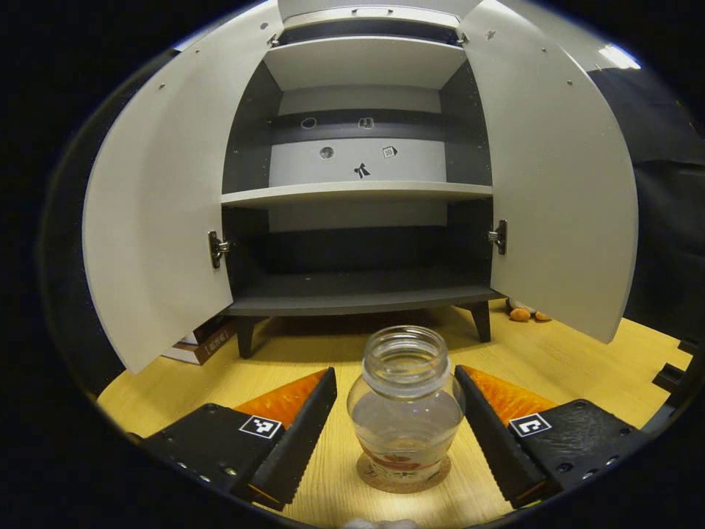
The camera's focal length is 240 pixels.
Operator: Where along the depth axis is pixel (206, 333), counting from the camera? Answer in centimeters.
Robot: about 39.7 centimeters
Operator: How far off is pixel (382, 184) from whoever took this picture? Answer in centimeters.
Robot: about 31.3 centimeters
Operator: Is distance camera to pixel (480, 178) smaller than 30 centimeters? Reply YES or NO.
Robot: NO
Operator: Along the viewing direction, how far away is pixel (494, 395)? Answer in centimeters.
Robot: about 8.8 centimeters
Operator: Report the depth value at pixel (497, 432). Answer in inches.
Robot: about 2.3 inches
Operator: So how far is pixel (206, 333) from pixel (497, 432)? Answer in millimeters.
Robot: about 501 millimeters
